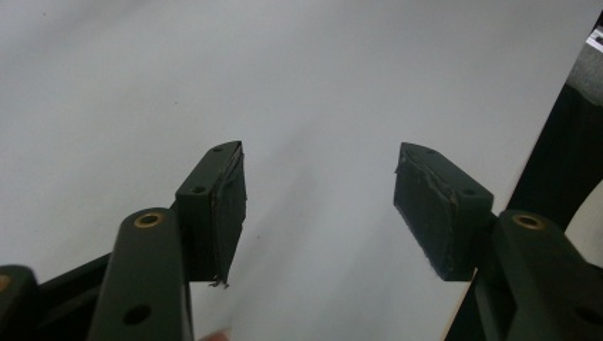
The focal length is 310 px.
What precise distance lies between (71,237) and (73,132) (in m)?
0.053

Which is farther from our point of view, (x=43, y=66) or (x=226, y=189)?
(x=43, y=66)

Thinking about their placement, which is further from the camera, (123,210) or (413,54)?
(413,54)

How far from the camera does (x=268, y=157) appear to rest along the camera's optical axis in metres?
0.167

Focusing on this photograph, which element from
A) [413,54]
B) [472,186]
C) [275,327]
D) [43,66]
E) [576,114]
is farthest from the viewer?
[576,114]

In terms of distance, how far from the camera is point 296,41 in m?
0.196

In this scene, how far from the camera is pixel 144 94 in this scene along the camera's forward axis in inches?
6.58

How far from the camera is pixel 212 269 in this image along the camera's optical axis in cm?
8.2

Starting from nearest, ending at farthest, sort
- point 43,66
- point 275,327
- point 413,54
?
1. point 275,327
2. point 43,66
3. point 413,54

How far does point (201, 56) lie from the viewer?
181 mm

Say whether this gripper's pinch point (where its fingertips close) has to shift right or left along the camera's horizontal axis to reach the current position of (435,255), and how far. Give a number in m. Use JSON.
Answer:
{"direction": "right", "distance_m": 0.033}

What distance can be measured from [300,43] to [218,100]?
6.6 cm

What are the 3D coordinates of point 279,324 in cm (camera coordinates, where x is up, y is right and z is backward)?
(-7.1, -1.0, -14.1)

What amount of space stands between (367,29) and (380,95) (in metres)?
0.053

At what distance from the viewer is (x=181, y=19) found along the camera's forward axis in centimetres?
18.8

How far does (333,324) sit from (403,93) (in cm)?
14.2

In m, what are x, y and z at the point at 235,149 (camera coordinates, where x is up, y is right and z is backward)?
(0.007, -0.022, -0.103)

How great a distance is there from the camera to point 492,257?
0.073m

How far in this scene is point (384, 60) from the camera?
204mm

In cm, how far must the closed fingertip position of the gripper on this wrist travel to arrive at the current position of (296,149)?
6.5

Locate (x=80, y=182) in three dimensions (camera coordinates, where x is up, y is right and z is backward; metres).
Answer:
(-0.006, -0.106, -0.146)

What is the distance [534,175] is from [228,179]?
0.211 meters

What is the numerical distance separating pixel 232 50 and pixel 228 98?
3.4 centimetres

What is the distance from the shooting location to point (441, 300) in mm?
158

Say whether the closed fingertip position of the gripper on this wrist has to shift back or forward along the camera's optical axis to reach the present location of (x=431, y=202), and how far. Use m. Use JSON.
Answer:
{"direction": "back", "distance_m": 0.020}

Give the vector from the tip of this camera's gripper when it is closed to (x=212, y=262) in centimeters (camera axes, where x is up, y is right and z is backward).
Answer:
(-2.9, -2.8, 2.6)
